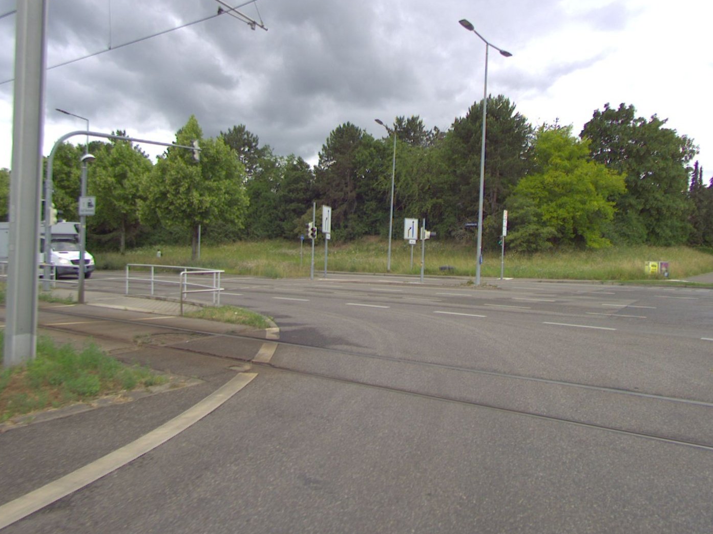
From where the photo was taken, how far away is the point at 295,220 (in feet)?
194

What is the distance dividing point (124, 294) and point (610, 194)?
142ft

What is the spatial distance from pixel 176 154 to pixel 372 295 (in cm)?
2137

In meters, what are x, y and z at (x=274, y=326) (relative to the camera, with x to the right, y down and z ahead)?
(-1.72, 1.19, 10.57)

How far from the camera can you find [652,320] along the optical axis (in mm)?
12779

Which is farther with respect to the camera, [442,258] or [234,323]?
[442,258]

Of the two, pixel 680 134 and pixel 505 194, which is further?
pixel 680 134

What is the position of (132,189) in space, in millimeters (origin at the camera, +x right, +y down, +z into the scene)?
(-16509, -5478, 36912)

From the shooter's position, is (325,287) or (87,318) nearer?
(87,318)

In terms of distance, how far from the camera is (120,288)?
2182 centimetres

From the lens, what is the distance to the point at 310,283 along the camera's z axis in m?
26.9

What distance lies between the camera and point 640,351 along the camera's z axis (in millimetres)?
8402

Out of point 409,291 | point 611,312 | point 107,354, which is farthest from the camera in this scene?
point 409,291

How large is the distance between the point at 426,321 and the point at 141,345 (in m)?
6.29

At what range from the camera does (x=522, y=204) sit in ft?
148

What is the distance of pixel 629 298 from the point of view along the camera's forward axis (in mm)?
19228

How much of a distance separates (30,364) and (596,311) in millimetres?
13761

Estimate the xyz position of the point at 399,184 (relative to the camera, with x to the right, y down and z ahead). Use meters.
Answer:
(4.32, -8.10, 51.78)

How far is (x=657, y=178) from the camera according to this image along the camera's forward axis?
55.5 meters

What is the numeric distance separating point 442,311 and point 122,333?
27.0 feet

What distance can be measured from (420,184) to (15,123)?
4935 cm

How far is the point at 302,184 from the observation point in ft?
197

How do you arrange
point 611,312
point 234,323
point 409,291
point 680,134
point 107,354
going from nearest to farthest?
1. point 107,354
2. point 234,323
3. point 611,312
4. point 409,291
5. point 680,134
